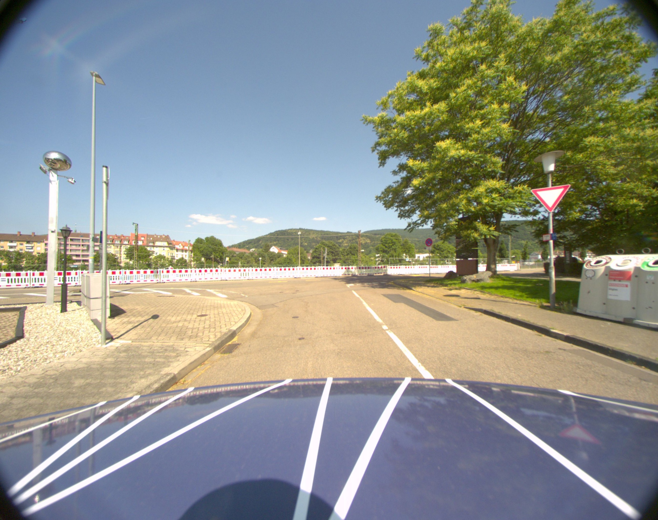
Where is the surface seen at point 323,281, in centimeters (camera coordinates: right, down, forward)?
(-53, 157, 1884)

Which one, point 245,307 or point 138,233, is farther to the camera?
point 138,233

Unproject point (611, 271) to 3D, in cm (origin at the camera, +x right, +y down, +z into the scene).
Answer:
(654, 21, 538)

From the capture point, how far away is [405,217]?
15.8m

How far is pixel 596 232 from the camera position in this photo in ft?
63.9

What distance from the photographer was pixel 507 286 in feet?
36.6

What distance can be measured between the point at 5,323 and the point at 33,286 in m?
13.5

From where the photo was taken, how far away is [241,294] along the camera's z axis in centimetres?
1259

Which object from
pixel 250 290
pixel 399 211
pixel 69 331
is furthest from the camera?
pixel 399 211

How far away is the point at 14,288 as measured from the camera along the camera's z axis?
1409 centimetres

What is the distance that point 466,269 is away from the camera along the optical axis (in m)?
16.3

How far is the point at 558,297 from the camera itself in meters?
8.45

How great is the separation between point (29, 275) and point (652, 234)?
3005cm

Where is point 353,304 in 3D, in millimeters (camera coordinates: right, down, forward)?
(923, 1644, 9186)

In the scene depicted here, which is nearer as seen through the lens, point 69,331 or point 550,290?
point 69,331

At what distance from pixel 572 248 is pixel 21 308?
3330 centimetres

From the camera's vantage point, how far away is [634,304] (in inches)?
194

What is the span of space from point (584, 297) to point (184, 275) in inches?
869

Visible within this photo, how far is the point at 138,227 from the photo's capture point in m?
47.3

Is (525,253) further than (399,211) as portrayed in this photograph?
Yes

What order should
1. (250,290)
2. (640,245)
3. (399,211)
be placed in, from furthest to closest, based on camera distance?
1. (399,211)
2. (250,290)
3. (640,245)

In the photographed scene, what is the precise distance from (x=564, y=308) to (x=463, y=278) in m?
8.21

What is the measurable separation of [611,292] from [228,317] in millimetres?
9733
